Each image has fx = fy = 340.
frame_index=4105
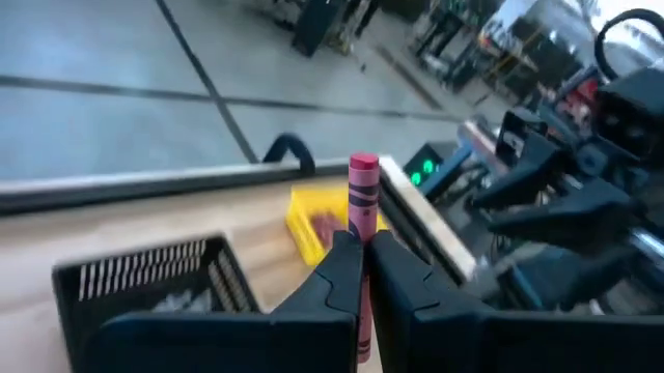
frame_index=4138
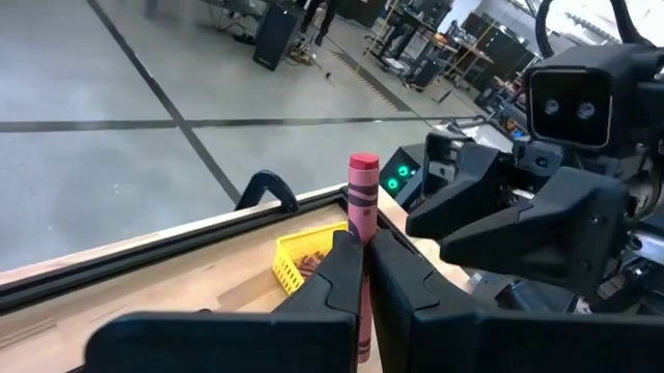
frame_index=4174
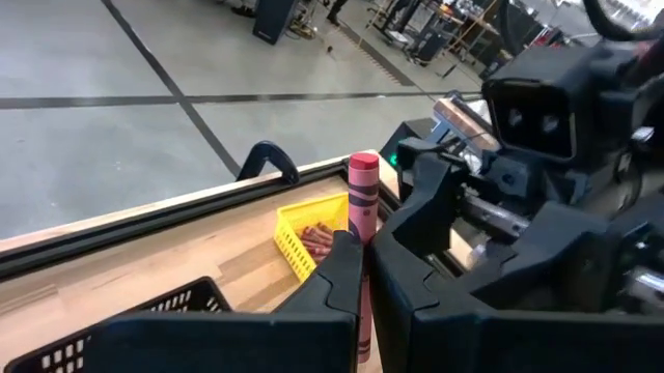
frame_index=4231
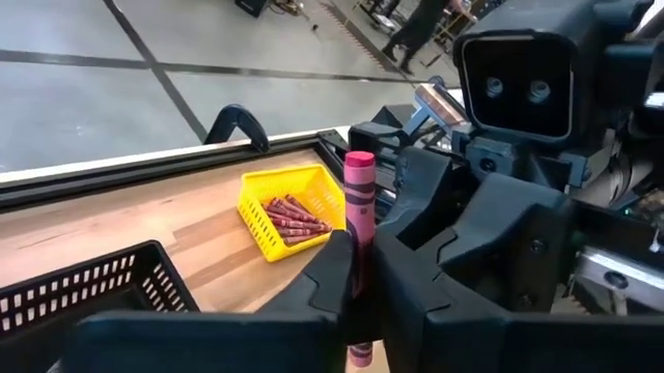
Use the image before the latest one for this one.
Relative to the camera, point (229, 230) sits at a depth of 1.5 feet.
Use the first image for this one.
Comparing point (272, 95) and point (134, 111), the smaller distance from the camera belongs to point (134, 111).
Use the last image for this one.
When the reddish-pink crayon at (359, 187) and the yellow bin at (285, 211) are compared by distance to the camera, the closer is the reddish-pink crayon.
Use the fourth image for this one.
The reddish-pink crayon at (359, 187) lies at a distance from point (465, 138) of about 0.3 feet.
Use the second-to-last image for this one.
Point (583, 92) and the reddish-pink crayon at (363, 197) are 0.4 feet apart.
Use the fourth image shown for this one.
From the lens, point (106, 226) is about 1.1 feet away.
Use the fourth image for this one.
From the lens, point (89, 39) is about 5.7 feet away.
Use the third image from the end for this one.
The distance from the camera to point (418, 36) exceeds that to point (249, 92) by 9.0 feet.
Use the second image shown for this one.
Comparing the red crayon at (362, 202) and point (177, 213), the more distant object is point (177, 213).
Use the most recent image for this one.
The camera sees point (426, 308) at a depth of 0.2 feet.
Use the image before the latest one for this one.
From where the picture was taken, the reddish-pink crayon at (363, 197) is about 0.3 feet away.
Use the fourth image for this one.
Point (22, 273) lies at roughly 0.9 feet from the camera.
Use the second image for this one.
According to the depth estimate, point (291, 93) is 10.5 feet from the camera.
